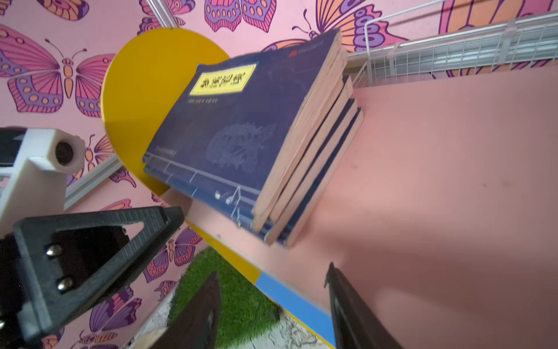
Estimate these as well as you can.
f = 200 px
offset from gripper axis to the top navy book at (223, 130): Left 1.4 inches and up 1.8 inches
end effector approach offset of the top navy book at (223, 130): 3.4 inches
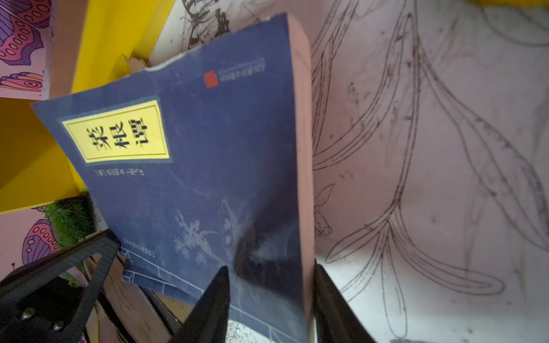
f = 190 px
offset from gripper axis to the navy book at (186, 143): Left 1.6 inches and up 2.1 inches
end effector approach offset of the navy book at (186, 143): 1.3 inches
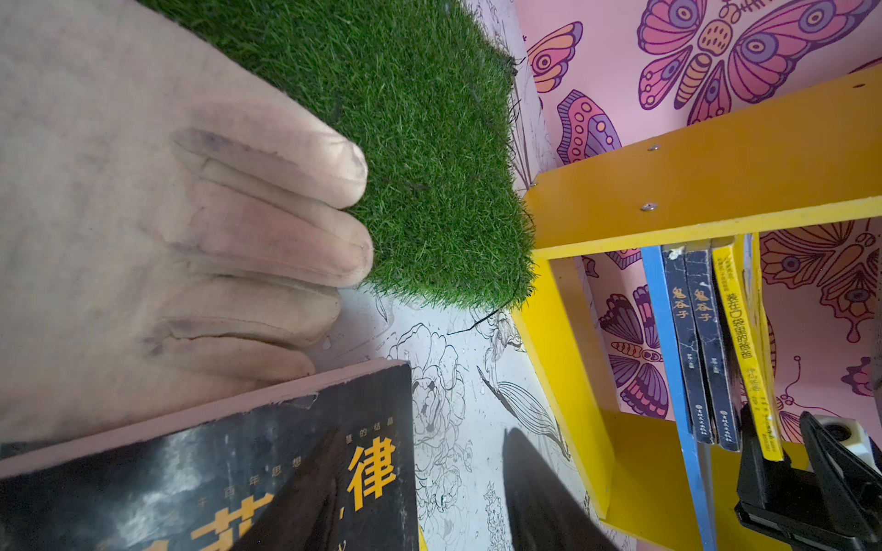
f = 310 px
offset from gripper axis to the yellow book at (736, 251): Right 8.9 inches and up 0.0 inches
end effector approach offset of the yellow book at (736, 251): 5.4 inches
